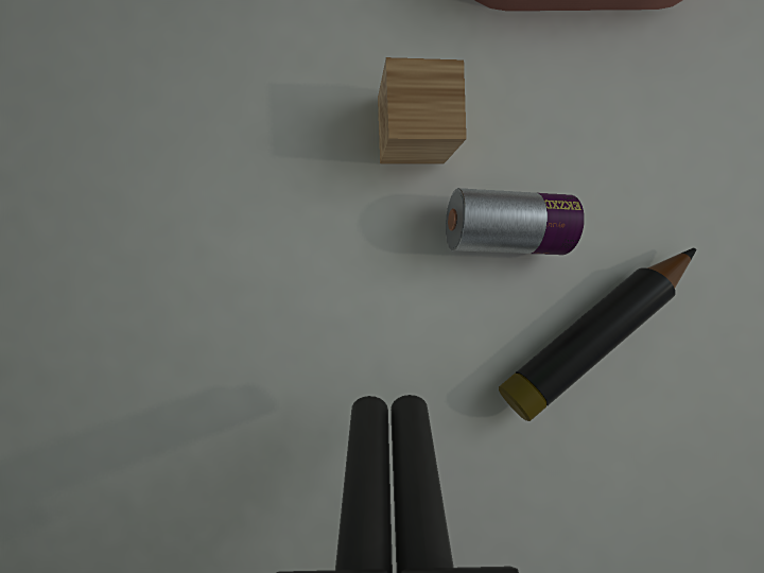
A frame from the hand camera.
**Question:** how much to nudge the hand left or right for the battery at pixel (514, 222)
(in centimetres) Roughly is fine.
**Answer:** right 5 centimetres

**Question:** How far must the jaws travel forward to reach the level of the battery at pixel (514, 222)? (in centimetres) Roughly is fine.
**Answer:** around 4 centimetres

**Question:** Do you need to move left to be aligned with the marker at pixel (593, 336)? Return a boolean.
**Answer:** false

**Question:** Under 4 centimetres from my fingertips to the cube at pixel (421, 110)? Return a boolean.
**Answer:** false

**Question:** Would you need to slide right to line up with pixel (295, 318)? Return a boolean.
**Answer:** false

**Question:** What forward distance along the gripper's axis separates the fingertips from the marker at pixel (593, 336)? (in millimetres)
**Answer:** around 34 millimetres

